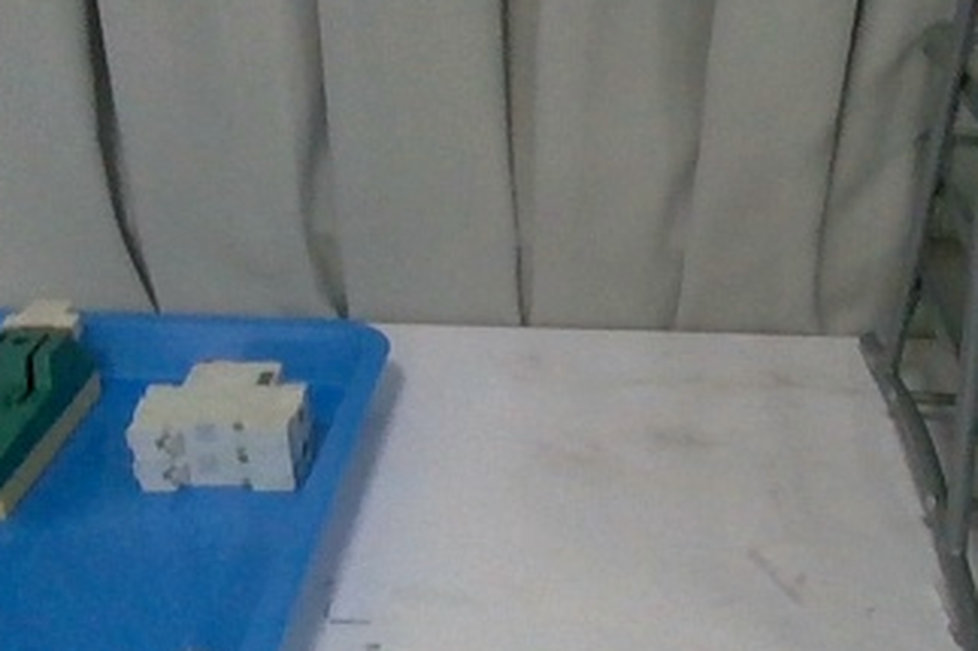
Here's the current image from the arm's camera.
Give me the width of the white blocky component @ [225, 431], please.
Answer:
8.2 centimeters
